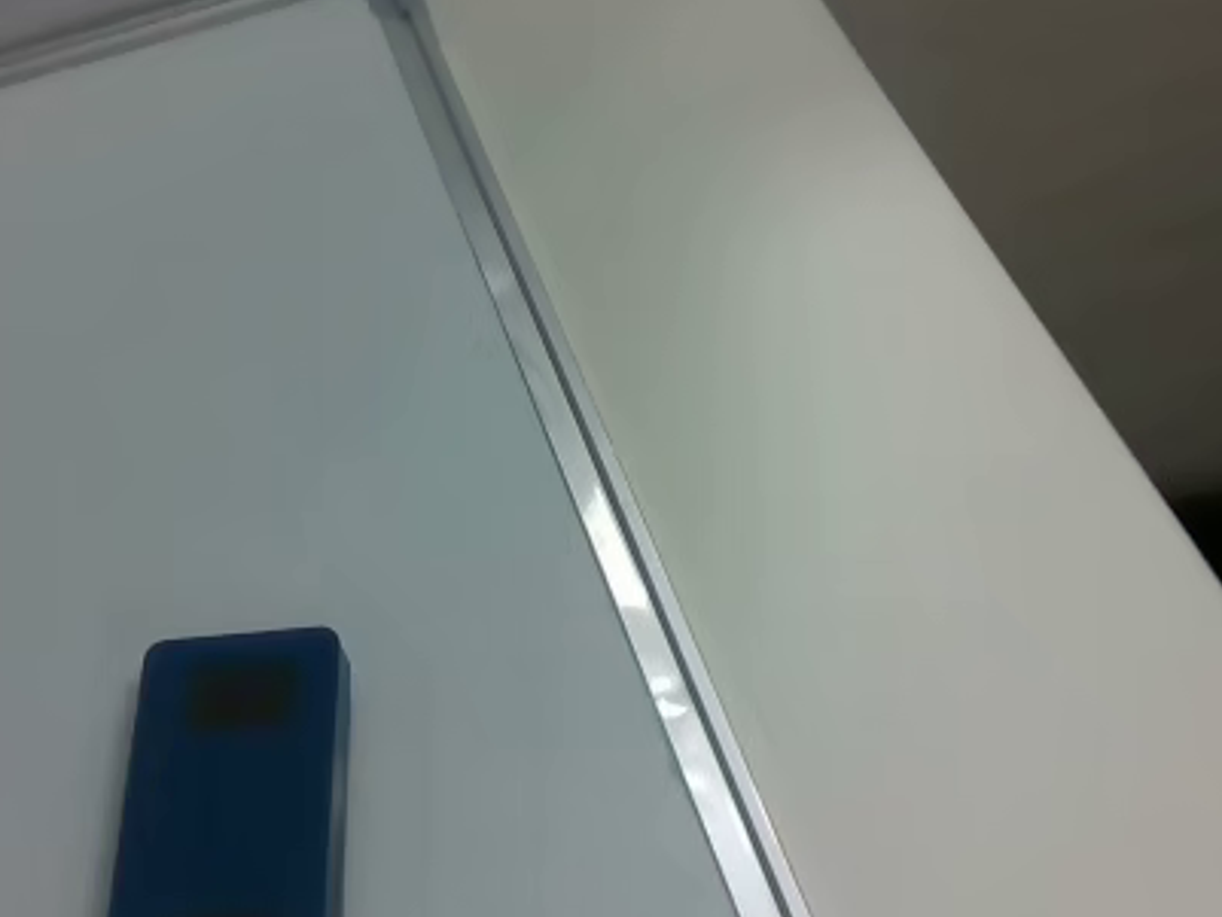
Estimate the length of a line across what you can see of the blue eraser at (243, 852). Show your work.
True size ≈ 5.8 cm
Opposite edges: (121, 849), (344, 856)
Size in the image = √((344 − 121)² + (856 − 849)²) = 223 px
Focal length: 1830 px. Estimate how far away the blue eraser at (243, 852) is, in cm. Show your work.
Distance = focal length × true size ÷ size in the image = 1830 × 5.8 ÷ 223 = 47.6 cm
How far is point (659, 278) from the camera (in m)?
0.649
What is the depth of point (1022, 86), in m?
0.940
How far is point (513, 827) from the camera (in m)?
0.502
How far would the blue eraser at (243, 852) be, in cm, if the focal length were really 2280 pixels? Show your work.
Distance = focal length × true size ÷ size in the image = 2280 × 5.8 ÷ 223 = 59.3 cm
